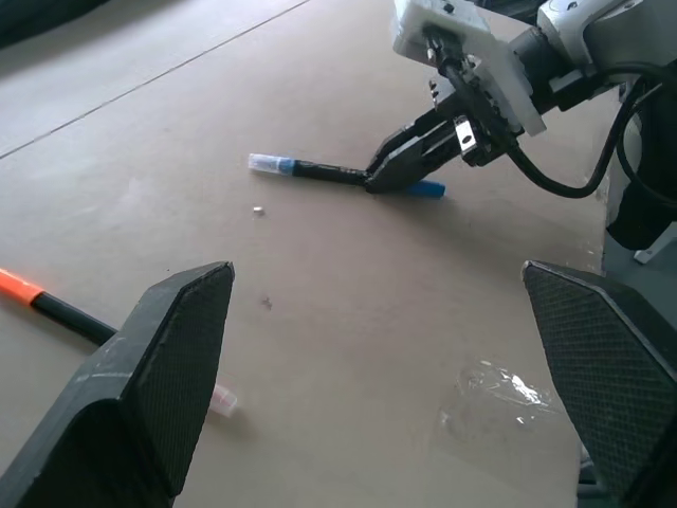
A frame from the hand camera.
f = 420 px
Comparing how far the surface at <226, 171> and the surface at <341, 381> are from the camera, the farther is the surface at <226, 171>.
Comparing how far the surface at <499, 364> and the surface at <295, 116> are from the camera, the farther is the surface at <295, 116>.
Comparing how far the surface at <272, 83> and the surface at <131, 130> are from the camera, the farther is the surface at <272, 83>.
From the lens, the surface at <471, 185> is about 0.323 m away.
